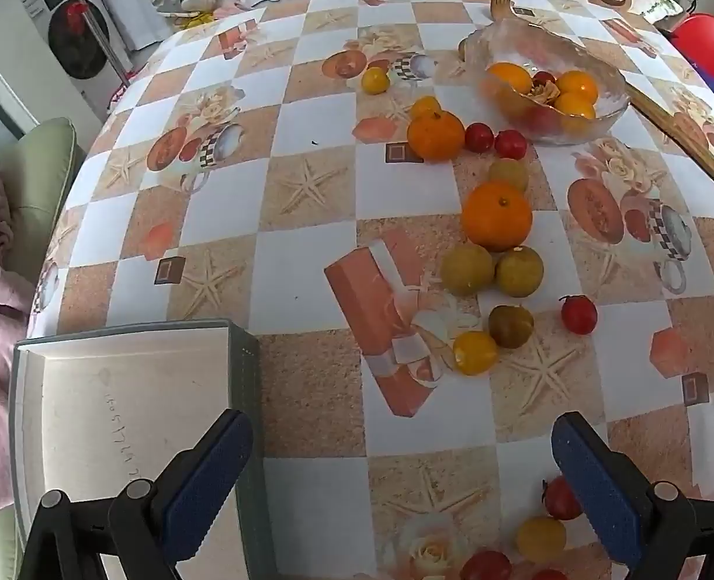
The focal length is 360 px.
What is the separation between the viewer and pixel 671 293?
0.544 ft

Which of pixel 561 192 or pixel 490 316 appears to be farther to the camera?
pixel 561 192

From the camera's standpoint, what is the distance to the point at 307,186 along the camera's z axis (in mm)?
231

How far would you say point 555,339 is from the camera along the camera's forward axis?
6.69 inches

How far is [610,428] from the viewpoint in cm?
14.6

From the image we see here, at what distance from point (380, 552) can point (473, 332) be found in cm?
12.0

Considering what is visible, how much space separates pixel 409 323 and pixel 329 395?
5.5cm

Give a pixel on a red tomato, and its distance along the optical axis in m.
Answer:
(562, 497), 0.126 m

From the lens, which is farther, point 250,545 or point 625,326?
point 625,326

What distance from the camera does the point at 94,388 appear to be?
0.633 ft

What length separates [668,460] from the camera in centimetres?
12.9

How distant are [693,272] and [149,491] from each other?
0.305 meters

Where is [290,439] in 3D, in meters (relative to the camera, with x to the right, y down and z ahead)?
(-0.035, 0.075, 0.171)

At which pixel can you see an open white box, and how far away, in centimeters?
(122, 378), 19.3 centimeters

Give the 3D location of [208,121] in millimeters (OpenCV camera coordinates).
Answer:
(-137, -151, 281)

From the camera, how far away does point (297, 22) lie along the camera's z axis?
341 mm

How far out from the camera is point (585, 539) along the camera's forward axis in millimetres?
125

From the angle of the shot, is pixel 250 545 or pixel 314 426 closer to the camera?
pixel 250 545

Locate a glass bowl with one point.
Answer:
(602, 116)

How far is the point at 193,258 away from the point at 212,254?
1.6 cm
